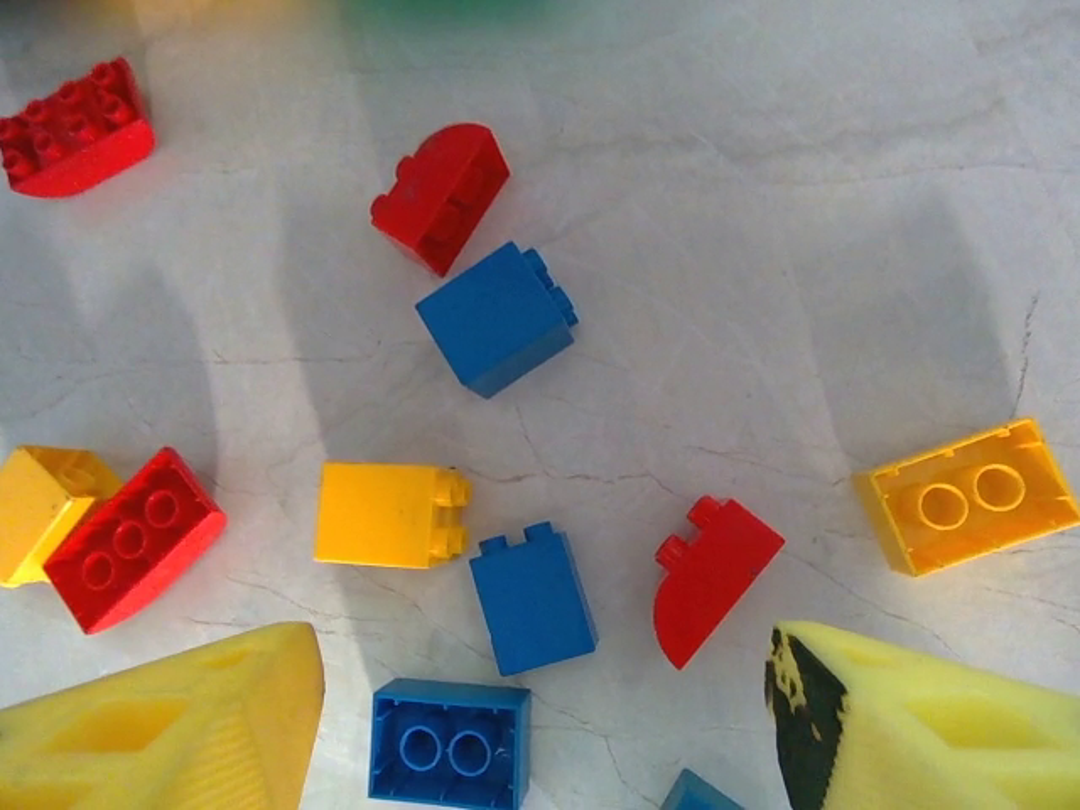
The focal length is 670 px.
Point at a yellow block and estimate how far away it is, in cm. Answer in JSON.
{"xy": [392, 515], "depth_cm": 20.7}
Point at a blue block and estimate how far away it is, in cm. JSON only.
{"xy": [532, 594], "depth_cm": 21.2}
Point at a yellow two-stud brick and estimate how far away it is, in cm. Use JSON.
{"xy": [966, 496], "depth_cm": 18.9}
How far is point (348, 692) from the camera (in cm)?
23.3
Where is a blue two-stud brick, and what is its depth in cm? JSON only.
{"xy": [448, 743], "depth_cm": 20.8}
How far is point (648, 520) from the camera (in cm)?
22.3
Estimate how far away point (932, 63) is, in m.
0.227
